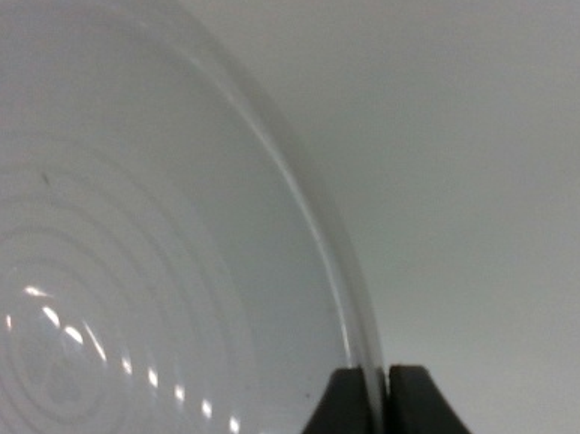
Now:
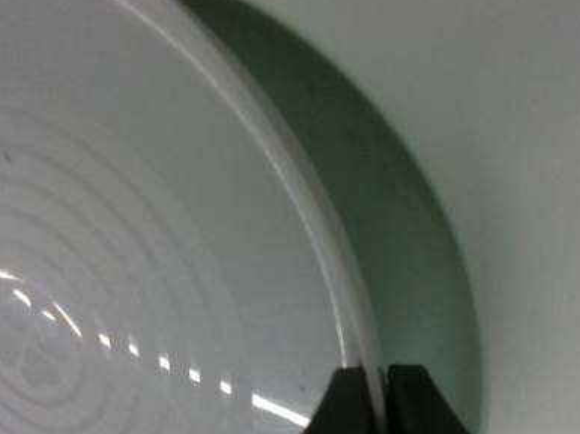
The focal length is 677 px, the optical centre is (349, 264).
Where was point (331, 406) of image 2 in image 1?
on the gripper
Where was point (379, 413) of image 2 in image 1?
on the gripper
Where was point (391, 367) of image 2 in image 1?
on the gripper
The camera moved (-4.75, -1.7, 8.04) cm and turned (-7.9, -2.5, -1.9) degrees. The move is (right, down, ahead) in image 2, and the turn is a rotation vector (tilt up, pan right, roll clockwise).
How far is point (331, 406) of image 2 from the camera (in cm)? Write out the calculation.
Same point in image 1: it moves with the camera, so can't triangulate
Depth ≈ 10.2 cm
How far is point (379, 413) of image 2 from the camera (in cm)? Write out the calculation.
Same point in image 1: it moves with the camera, so can't triangulate
Depth ≈ 11.5 cm
